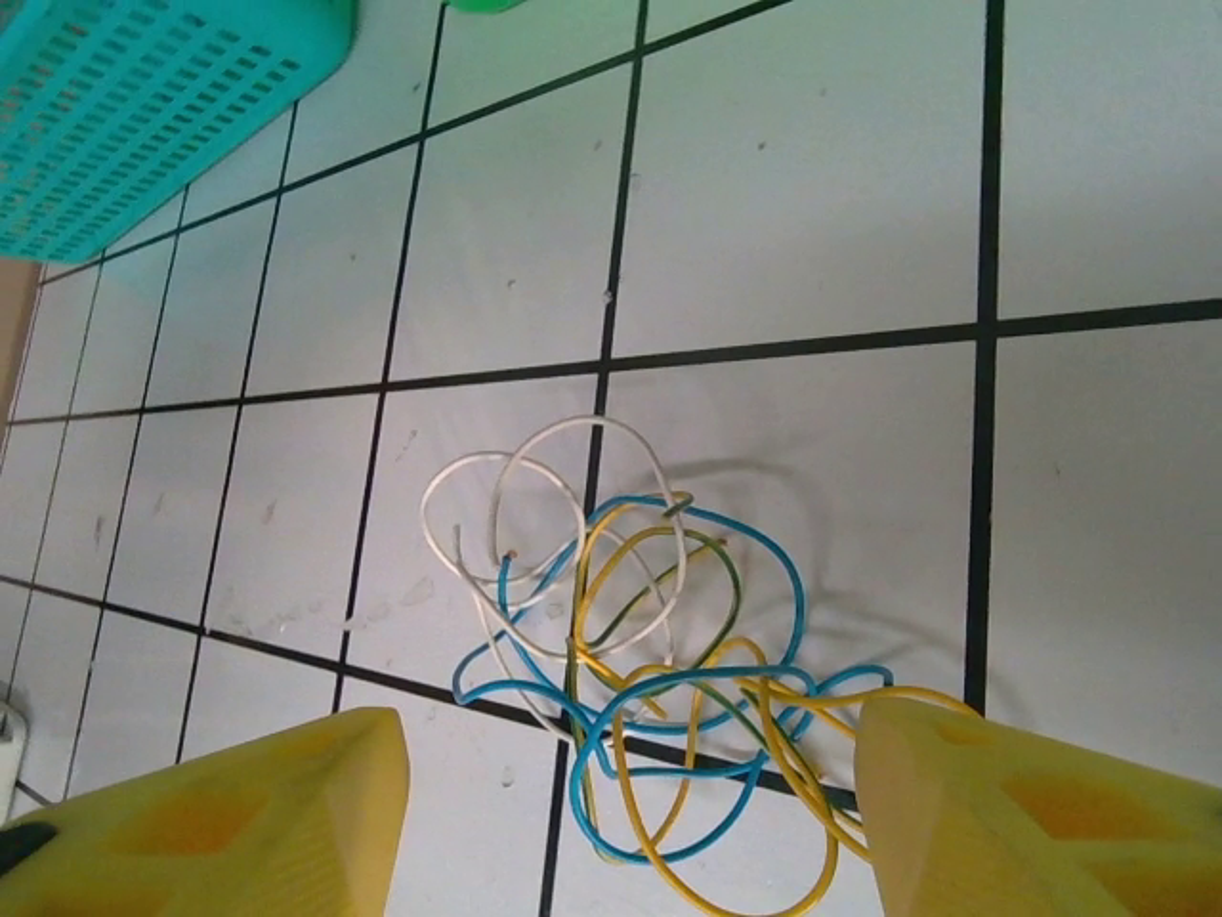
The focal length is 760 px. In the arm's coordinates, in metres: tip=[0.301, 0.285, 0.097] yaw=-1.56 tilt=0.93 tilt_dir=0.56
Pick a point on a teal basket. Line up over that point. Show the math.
Teal basket: pixel (125, 94)
Where the gripper would land: (846, 720)
Gap right in the picture ≈ -0.258 m
Gap up in the picture ≈ 0.253 m
Picture right, in the arm's axes = (cos(yaw), sin(yaw)) = (cos(-1.56), sin(-1.56)) = (0.011, -1.000)
Picture up, in the arm's axes = (-sin(yaw), cos(yaw)) = (1.000, 0.011)
Move = gap right × picture right + gap up × picture up = -0.258 × (0.011, -1.000) + 0.253 × (1.000, 0.011) = (0.250, 0.261) m
Target = tip + move = (0.301, 0.285) + (0.250, 0.261) = (0.551, 0.546) m
Length of the move = √(0.250² + 0.261²) = 0.361 m
Lined up already (within 0.02 m)? 0.361 ≥ 0.02, so no
